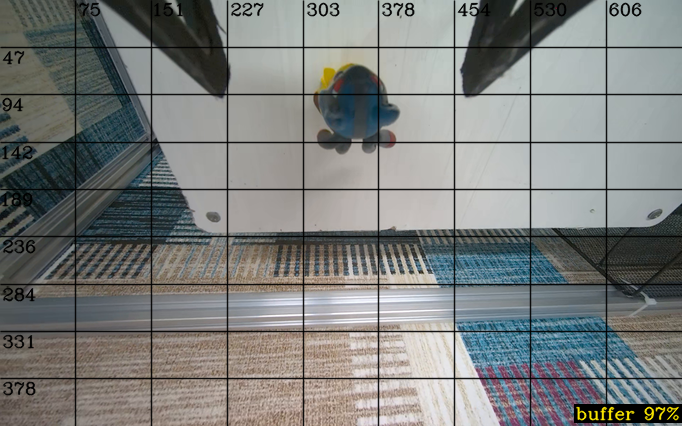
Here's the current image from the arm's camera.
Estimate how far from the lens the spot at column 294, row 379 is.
Approximately 25.3 cm
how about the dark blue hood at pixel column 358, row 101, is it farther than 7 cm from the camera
Yes
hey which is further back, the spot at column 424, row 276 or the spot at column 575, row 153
The spot at column 424, row 276
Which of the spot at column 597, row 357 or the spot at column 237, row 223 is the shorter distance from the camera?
The spot at column 237, row 223
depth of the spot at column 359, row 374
Approximately 26.1 cm
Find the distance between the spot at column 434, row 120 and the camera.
Approximately 18.2 cm
